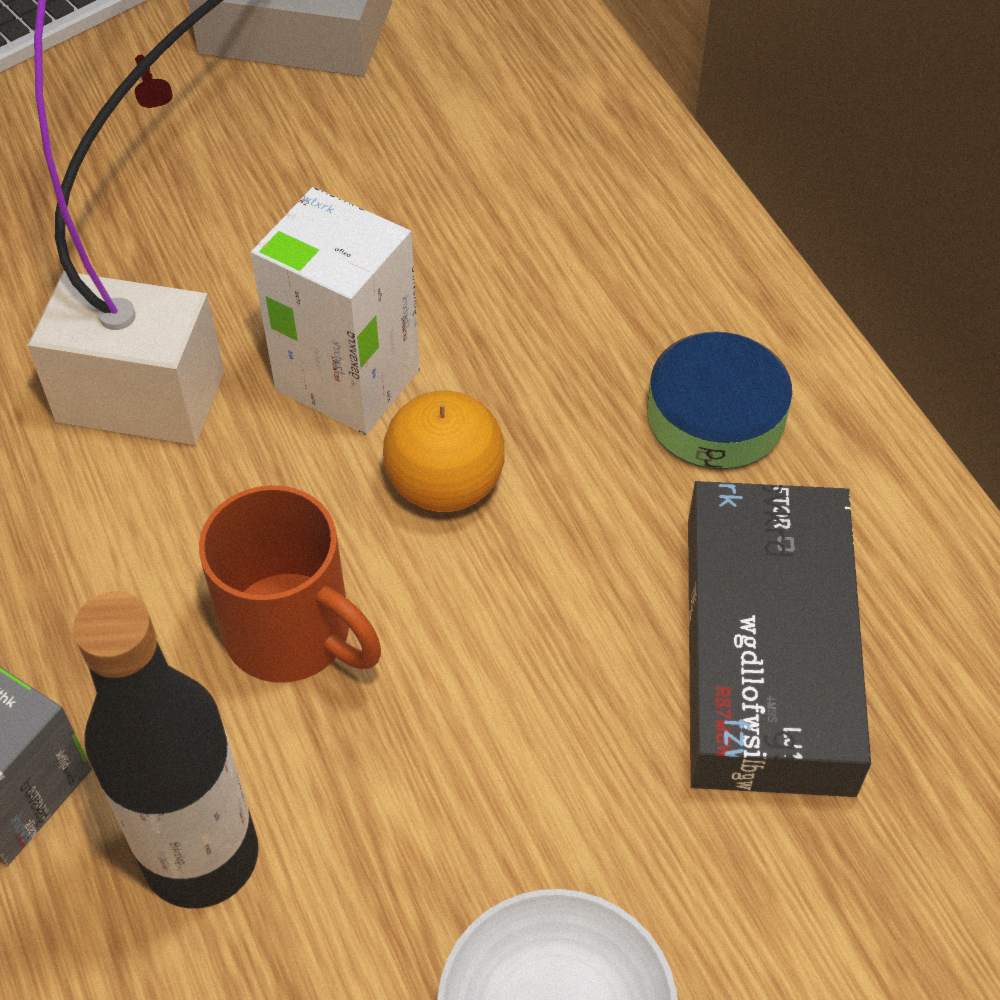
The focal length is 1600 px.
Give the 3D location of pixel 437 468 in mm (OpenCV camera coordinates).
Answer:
(-35, -18, 897)

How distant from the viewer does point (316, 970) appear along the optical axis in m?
0.788

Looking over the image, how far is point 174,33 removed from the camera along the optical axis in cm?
98.9

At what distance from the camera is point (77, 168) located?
0.927m

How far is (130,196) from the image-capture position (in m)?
1.095

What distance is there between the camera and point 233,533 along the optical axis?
2.833ft

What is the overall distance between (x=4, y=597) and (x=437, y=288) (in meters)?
0.338

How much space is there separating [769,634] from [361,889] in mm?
251

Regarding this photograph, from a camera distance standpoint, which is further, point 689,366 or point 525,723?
point 689,366

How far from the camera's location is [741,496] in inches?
35.48

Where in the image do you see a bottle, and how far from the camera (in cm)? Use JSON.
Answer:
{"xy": [163, 759], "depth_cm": 68.5}

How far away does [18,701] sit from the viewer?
79.2cm

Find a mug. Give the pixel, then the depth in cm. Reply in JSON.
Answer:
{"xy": [276, 560], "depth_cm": 90.3}

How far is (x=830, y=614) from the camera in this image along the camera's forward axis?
2.812ft

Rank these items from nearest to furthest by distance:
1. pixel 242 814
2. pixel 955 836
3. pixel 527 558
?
pixel 242 814 → pixel 955 836 → pixel 527 558

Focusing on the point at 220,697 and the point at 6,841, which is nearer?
the point at 6,841

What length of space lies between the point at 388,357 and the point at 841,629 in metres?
0.310

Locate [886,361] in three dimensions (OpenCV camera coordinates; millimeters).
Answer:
(409, -147, 1695)

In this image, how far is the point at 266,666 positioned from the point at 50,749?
12.3 centimetres
